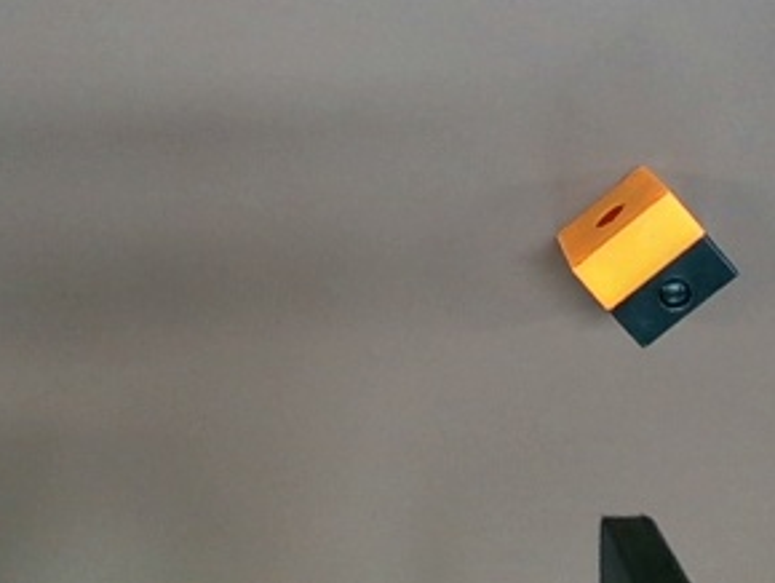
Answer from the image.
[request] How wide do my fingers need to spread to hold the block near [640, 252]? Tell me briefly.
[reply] Around 7.1 cm across.
